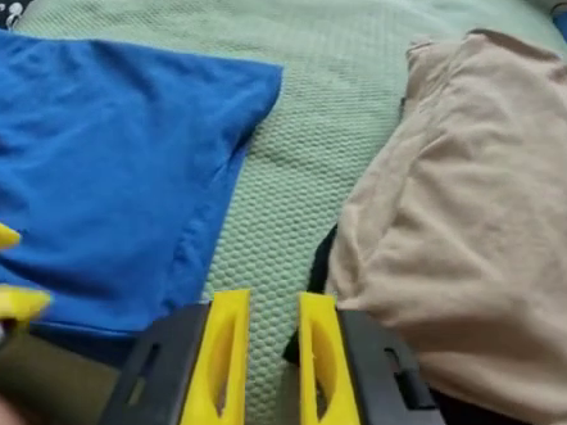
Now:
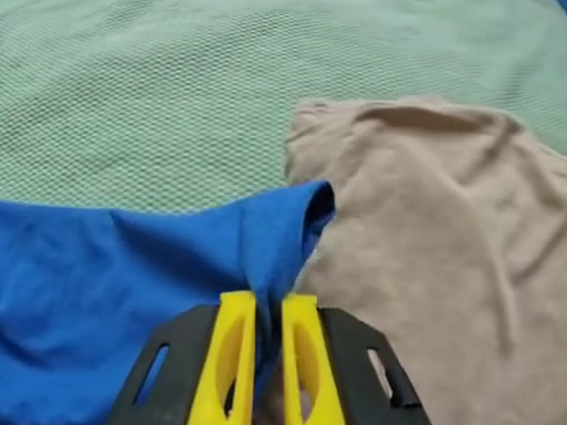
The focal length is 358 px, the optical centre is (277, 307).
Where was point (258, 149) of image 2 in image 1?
[368, 72]
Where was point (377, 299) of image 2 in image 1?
[499, 117]
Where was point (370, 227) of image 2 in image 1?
[486, 82]
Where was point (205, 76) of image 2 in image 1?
[325, 24]
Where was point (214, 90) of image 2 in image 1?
[332, 33]
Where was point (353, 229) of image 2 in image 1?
[475, 80]
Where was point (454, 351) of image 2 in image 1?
[558, 163]
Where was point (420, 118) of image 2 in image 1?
[512, 45]
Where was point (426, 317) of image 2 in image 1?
[535, 137]
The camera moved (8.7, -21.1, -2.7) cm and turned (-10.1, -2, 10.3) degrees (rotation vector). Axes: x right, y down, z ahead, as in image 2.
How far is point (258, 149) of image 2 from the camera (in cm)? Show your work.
Match in image 1: (368, 72)
Lens distortion: too large to triangulate
Estimated depth ≈ 35.2 cm
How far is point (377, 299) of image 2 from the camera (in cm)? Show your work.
Match in image 1: (499, 117)
Lens distortion: too large to triangulate
Estimated depth ≈ 21.7 cm
